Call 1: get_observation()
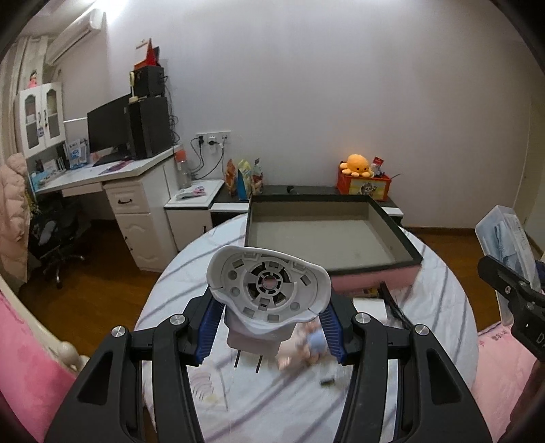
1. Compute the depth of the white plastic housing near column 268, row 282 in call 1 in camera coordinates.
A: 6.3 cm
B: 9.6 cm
B
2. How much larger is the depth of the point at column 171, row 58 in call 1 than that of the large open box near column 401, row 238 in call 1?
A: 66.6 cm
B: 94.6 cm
A
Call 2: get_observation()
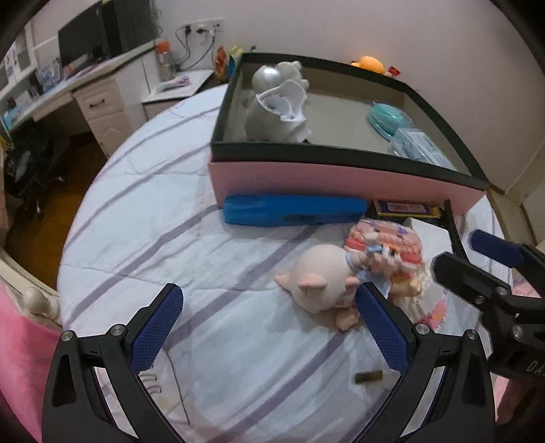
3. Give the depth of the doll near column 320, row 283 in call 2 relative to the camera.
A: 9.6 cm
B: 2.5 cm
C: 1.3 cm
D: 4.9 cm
A
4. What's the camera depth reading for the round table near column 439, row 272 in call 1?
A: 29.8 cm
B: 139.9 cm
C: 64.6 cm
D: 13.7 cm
A
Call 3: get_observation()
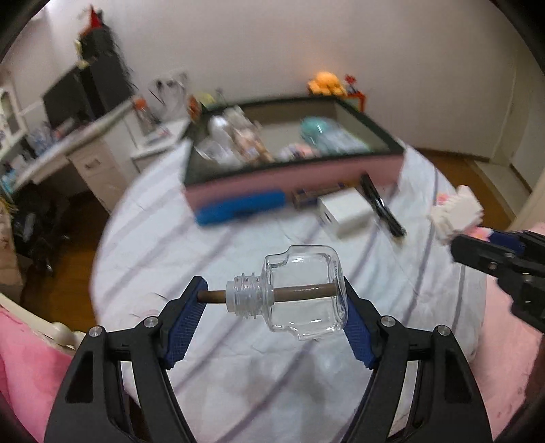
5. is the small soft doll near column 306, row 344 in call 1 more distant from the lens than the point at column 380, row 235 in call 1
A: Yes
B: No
B
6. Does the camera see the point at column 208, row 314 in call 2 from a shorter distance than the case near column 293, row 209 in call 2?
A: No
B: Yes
B
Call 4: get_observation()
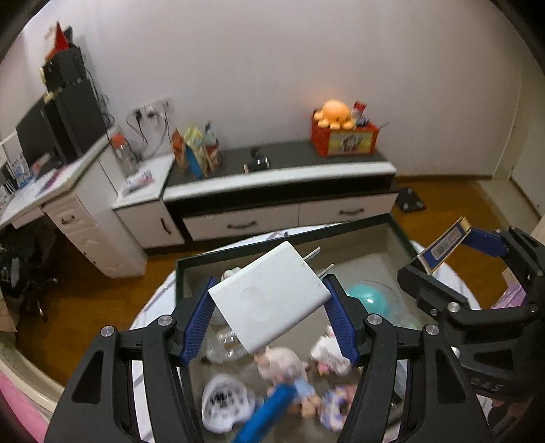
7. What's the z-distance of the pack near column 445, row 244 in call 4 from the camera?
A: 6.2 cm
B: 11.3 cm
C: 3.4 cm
B
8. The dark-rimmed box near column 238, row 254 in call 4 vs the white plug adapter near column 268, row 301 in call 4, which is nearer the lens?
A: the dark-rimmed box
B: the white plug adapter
B
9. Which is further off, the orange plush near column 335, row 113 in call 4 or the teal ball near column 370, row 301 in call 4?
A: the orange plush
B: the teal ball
A
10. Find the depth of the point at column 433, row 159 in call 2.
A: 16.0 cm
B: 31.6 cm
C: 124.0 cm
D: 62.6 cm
A
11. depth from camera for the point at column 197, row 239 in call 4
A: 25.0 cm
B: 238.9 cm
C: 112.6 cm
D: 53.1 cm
C
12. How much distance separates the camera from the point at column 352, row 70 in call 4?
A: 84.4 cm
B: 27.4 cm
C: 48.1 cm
A
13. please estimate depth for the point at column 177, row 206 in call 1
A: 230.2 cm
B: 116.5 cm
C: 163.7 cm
B
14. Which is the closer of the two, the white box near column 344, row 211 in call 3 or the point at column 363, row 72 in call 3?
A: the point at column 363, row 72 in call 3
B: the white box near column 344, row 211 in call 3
B
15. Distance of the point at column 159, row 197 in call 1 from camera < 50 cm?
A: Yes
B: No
B
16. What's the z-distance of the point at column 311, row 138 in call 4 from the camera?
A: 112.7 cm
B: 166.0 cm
A
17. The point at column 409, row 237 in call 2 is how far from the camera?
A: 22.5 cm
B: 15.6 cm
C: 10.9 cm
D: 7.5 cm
C
